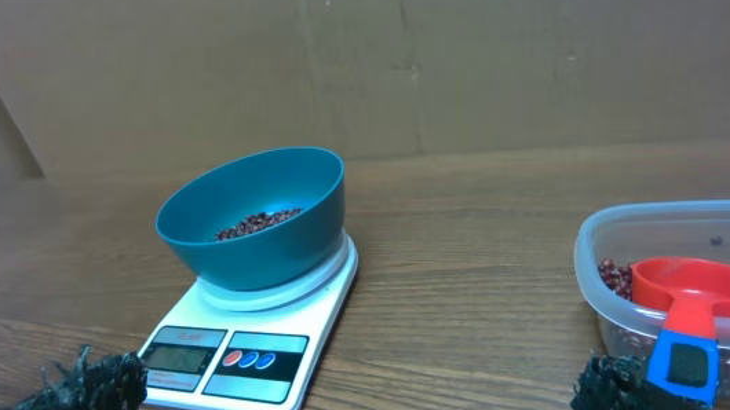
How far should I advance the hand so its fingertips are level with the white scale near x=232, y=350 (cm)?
19.8cm.
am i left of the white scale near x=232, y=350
No.
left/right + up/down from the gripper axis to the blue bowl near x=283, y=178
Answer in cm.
Left 8.7cm, down 8.7cm.
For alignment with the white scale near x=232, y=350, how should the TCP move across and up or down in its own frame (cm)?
Left 10.3cm, down 16.6cm.
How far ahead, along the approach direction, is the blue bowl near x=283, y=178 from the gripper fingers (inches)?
14.5in.
